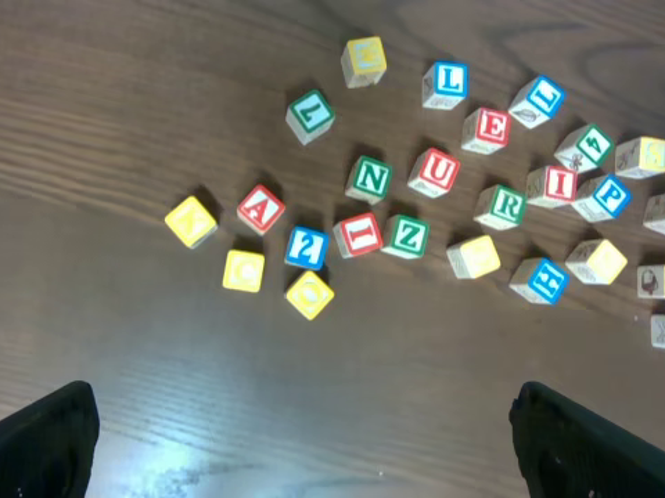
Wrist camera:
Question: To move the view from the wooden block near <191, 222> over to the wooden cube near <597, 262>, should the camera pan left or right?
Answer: Right

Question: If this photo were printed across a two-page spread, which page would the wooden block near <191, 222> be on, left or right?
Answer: Left

